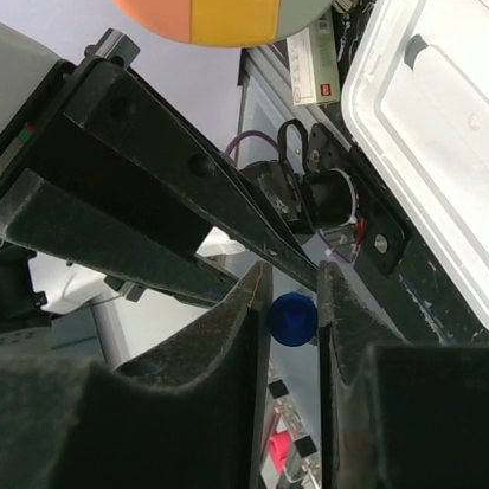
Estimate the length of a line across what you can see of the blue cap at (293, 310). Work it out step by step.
Actual size: about 1.3 cm
Edge pixels: (293, 291), (293, 346)
Size in the image = 346 - 291 = 55 px
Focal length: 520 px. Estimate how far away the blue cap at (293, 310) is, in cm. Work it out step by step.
Distance from the camera = focal length * actual size / size in the image = 520 * 1.3 / 55 = 12.3 cm
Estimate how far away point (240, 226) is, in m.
0.187
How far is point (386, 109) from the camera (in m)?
0.495
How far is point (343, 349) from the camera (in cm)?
8.0
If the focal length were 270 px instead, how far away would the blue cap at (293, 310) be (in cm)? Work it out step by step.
Distance from the camera = focal length * actual size / size in the image = 270 * 1.3 / 55 = 6.4 cm
